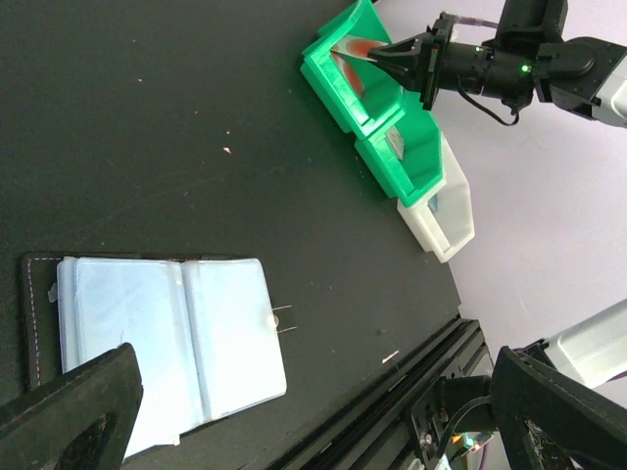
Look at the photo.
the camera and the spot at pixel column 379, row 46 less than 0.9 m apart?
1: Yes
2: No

1

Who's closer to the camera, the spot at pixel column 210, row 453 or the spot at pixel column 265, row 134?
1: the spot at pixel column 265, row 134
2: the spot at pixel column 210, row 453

2

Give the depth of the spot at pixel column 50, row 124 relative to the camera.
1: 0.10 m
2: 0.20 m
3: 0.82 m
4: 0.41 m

2

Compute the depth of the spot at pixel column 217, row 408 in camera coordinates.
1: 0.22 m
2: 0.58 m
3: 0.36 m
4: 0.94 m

1

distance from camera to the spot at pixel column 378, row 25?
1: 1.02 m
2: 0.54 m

2

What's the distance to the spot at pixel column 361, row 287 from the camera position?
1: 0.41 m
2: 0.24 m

1

